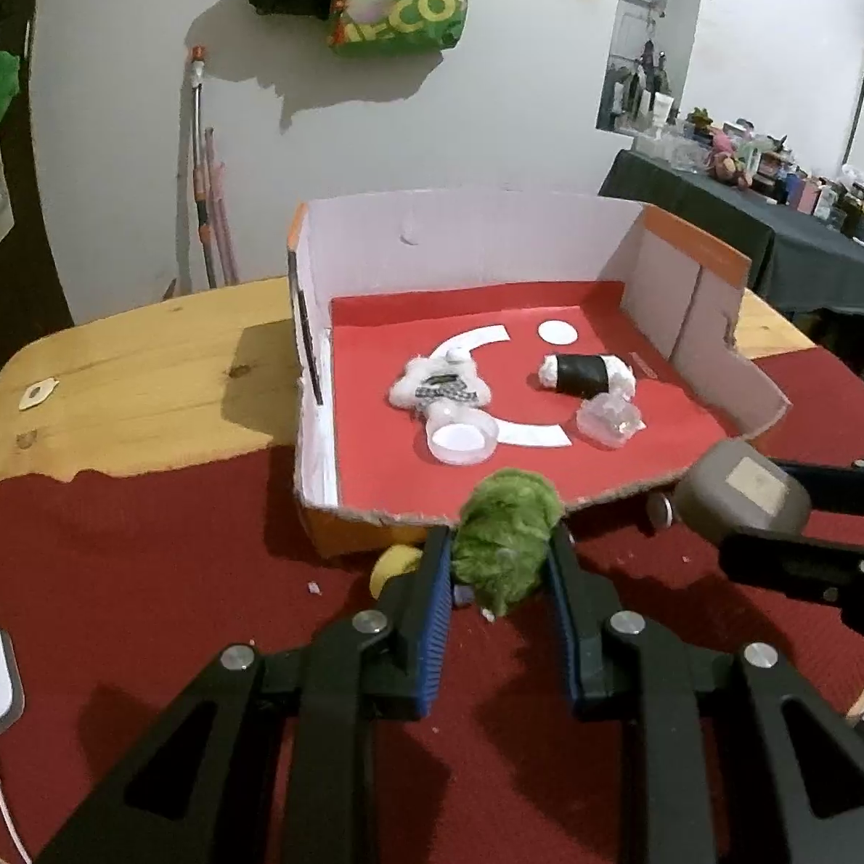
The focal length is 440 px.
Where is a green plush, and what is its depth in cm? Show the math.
Pixel: (508, 540)
Edges: (456, 527), (546, 558)
Span in the image = √((546 - 456)² + (558 - 527)²) = 95 px
Physical span ≈ 2.3 cm
Distance = focal length · physical span / span in the image = 440 · 2.3 / 95 = 10.7 cm
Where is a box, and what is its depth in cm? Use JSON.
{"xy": [467, 242], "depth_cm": 32.2}
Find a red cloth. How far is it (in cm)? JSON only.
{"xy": [133, 576], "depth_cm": 16.5}
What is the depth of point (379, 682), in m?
0.067
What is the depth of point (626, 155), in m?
1.155
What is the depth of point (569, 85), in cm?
99.6
